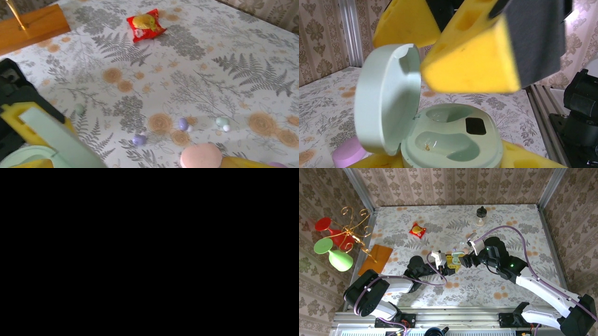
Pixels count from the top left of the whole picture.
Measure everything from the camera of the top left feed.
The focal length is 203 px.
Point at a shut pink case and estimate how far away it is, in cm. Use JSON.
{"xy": [201, 157], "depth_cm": 29.0}
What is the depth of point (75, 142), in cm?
9.2
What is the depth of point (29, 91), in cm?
13.6
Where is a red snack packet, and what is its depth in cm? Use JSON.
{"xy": [145, 23], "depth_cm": 48.2}
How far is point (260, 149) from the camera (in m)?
0.318
